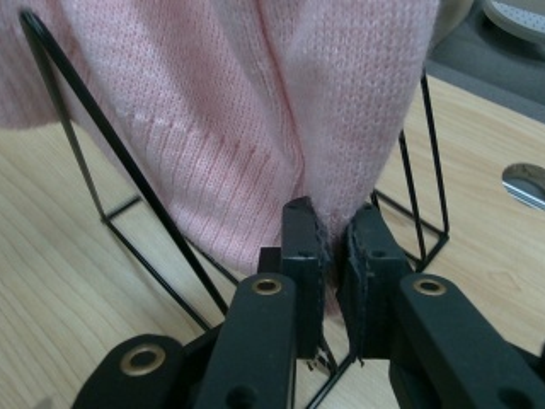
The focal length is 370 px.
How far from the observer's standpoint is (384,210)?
27.2 centimetres

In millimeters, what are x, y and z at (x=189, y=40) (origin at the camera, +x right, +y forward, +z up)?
(-26, 118, 52)

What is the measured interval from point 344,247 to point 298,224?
0.048 ft

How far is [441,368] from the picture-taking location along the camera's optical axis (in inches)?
2.05

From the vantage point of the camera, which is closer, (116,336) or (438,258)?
(116,336)

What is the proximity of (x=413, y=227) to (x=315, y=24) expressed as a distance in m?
0.21

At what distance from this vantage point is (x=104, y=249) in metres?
0.26

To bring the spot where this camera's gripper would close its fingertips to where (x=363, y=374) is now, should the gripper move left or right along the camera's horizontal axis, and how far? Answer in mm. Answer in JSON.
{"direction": "right", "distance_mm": 35}

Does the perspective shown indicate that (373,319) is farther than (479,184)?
No

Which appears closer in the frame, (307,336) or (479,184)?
(307,336)

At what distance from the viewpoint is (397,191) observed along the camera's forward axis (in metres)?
0.28

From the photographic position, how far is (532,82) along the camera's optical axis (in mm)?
1323

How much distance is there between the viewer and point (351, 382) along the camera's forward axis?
201 millimetres

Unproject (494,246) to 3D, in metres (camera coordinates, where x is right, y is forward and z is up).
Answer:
(0.157, 0.251, -0.029)

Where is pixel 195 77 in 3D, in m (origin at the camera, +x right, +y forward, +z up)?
(-0.026, 0.127, 0.043)

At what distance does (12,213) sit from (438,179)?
30.8 centimetres

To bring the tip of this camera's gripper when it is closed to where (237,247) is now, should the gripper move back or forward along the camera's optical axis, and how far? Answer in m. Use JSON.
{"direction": "forward", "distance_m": 0.036}

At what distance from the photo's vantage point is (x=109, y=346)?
0.22 metres

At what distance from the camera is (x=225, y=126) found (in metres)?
0.12

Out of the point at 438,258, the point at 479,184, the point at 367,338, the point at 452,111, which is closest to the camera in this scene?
the point at 367,338

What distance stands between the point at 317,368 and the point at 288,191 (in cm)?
12.7

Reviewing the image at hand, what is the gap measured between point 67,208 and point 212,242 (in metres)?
0.18

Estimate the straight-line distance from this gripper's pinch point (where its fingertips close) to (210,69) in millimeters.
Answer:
65

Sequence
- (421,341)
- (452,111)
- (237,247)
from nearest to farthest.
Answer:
1. (421,341)
2. (237,247)
3. (452,111)

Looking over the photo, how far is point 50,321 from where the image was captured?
0.23m

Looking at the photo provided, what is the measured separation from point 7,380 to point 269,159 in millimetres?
201

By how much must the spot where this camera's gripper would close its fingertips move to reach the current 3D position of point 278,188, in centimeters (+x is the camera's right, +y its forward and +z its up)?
(-1.4, 1.7, 1.2)
